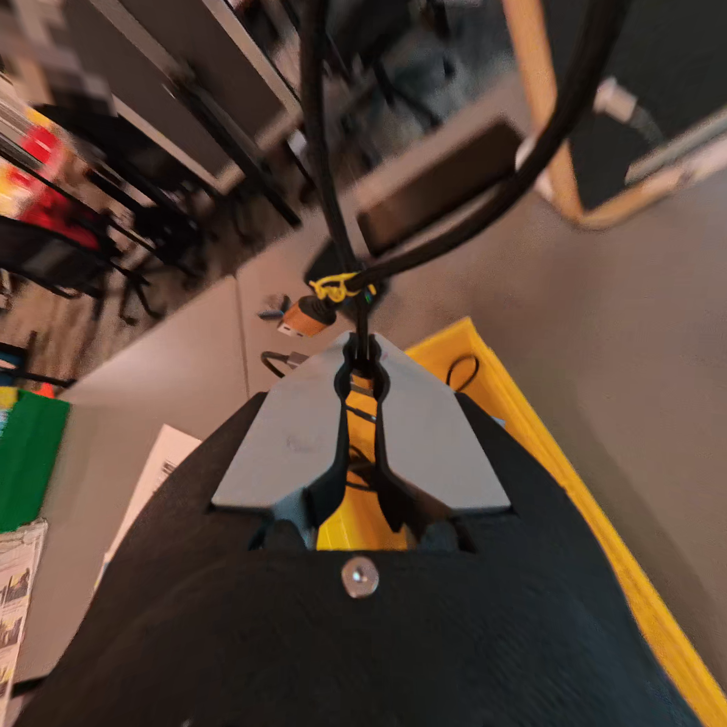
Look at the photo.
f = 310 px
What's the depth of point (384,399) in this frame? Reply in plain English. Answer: Seen from the camera, point (384,399) lies at a depth of 98 mm.
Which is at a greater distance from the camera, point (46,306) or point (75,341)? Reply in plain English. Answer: As for point (46,306) and point (75,341), the farther away is point (46,306).
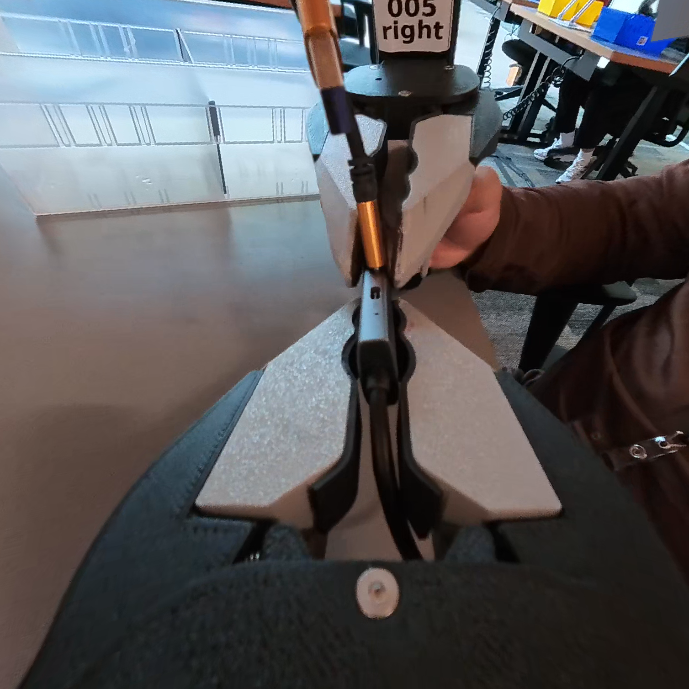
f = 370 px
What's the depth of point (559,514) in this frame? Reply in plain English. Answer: Seen from the camera, point (559,514) lies at a depth of 61 mm.
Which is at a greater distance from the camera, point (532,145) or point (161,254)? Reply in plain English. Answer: As for point (532,145) and point (161,254), the farther away is point (532,145).
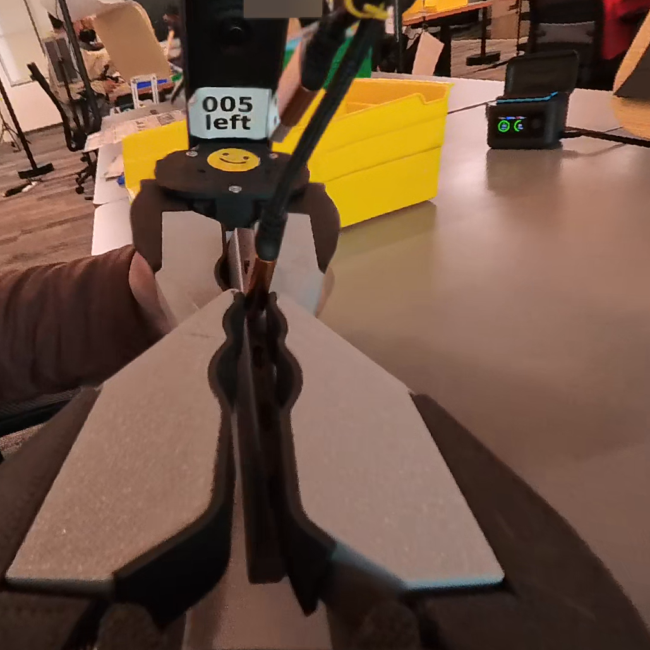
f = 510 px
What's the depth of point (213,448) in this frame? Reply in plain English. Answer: Seen from the camera, point (213,448) lies at a depth of 80 mm.
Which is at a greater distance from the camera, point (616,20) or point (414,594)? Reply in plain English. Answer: As for point (616,20) and point (414,594), the farther away is point (616,20).
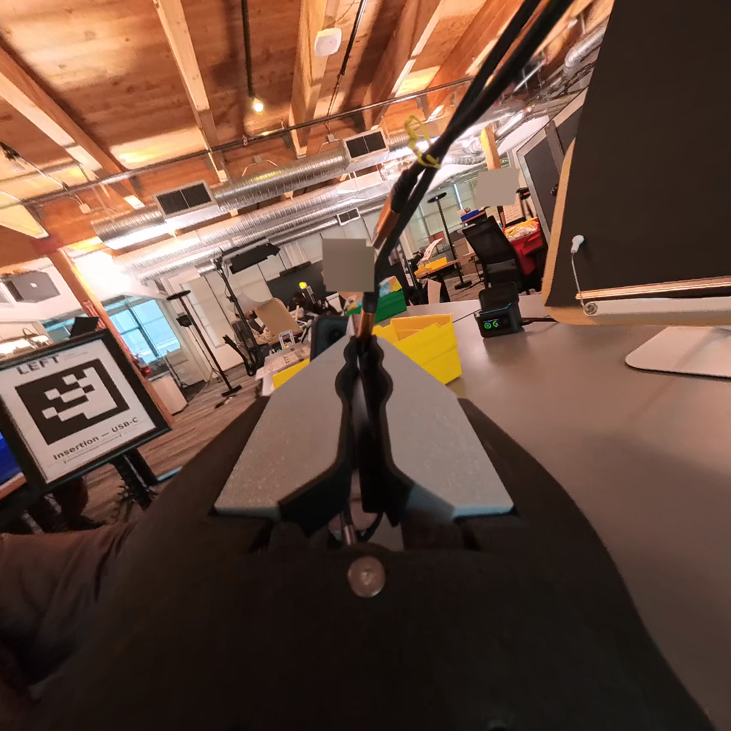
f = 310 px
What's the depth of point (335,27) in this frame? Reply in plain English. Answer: Seen from the camera, point (335,27) lies at a depth of 3006 mm.
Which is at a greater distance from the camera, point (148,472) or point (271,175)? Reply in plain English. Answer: As for point (148,472) and point (271,175), the farther away is point (271,175).
